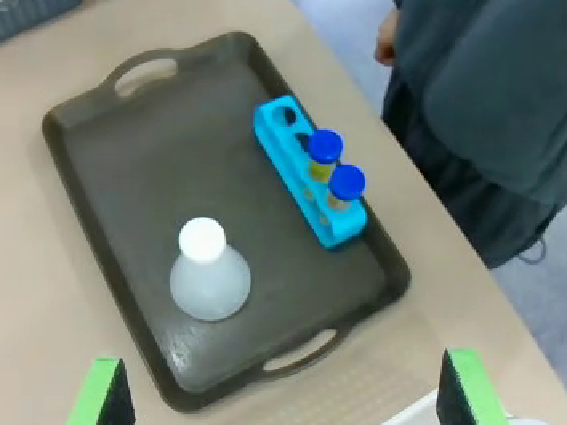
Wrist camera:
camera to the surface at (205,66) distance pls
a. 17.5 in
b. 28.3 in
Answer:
b
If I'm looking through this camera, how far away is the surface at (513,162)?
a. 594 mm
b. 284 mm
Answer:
a
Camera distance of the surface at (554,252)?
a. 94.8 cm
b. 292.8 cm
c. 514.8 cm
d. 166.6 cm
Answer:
d
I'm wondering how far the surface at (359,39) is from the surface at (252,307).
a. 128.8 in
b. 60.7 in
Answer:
b
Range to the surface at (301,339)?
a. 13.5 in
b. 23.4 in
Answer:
b
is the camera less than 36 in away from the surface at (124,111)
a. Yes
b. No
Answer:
a
